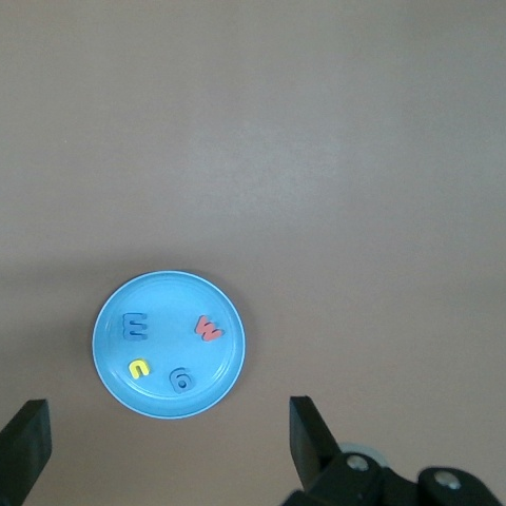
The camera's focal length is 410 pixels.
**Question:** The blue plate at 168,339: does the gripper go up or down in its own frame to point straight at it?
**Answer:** Down.

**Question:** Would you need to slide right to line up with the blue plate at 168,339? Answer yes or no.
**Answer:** No.

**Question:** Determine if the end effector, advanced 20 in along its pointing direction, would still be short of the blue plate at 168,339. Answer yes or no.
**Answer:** No.

